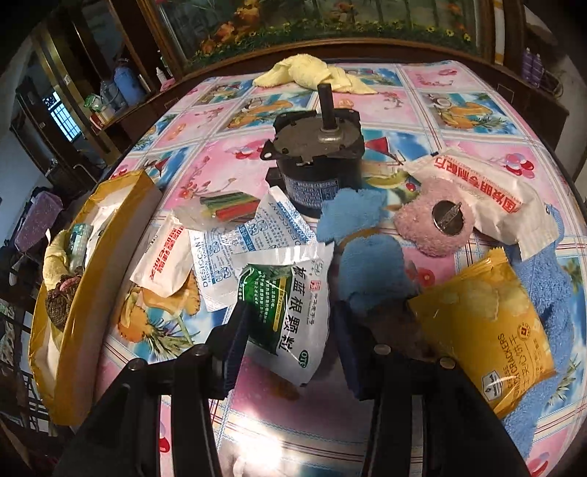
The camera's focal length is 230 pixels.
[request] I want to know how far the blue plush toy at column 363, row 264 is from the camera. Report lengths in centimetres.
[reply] The depth is 10.7 centimetres.
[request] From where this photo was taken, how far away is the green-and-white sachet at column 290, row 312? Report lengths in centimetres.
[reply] About 11.0 centimetres.
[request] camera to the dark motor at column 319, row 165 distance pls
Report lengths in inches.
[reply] 4.8 inches.
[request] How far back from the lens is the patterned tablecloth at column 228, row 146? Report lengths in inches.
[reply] I'd say 10.0 inches.
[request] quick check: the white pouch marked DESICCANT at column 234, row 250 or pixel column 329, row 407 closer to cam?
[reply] Pixel column 329, row 407 is closer.
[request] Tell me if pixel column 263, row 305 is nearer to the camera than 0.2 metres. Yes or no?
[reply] Yes.
